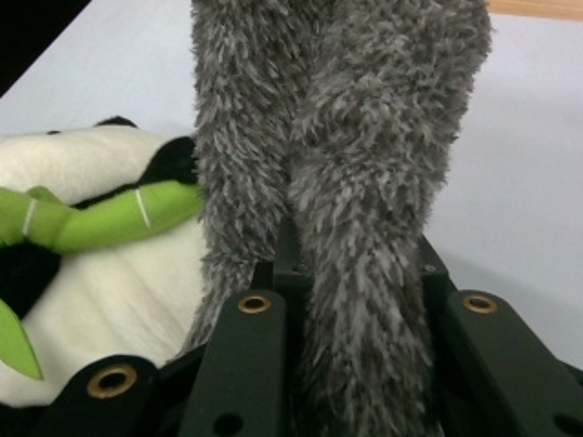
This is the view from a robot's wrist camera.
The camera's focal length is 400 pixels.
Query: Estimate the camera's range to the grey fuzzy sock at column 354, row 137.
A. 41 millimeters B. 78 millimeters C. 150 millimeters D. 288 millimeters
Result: B
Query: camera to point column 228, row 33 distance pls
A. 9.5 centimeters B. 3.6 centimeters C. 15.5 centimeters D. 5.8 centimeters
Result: A
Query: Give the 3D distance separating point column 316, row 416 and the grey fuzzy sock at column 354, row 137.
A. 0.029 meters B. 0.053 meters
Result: B
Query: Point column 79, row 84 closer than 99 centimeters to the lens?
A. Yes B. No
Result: A
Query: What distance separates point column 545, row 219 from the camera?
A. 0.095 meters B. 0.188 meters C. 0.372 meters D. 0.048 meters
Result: B
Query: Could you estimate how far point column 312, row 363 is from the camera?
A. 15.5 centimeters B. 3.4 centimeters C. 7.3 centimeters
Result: C
